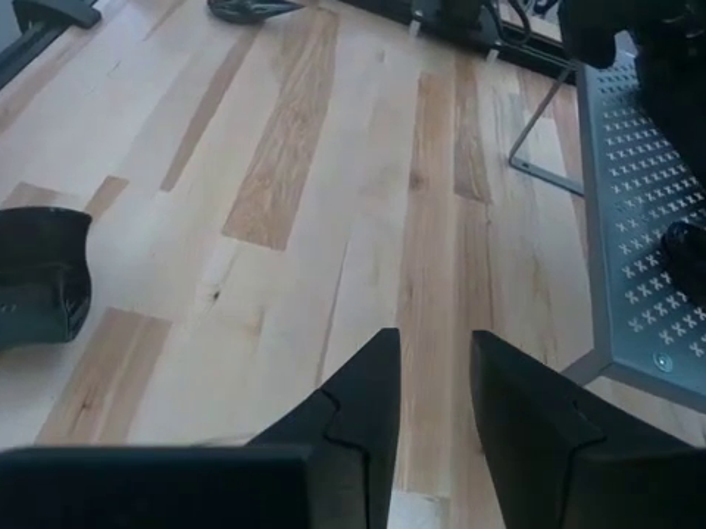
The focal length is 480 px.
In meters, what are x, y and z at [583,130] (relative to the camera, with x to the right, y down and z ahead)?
(0.154, -0.090, 0.307)

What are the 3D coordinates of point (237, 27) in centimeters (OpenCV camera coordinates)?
(-12.1, -25.1, 51.4)

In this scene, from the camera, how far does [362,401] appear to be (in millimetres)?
71

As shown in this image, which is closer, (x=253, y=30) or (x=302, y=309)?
(x=302, y=309)

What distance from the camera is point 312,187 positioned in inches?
15.66

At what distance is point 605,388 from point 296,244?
0.257 metres

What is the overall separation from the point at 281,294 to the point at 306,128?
7.16 inches

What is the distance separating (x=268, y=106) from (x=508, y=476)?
42.1 cm

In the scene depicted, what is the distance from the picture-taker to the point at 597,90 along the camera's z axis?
13.02 inches

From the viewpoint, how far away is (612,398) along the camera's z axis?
0.342m

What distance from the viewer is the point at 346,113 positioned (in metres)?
0.469

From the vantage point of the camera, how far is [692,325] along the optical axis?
21.0 cm

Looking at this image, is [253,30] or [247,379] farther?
[253,30]

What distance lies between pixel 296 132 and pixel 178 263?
0.172 m

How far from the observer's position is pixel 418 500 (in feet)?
0.881

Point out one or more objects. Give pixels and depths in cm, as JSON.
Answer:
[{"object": "square plate", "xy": [8, 279], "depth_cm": 28.9}]

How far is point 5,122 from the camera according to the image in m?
0.360

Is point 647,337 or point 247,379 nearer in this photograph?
point 647,337
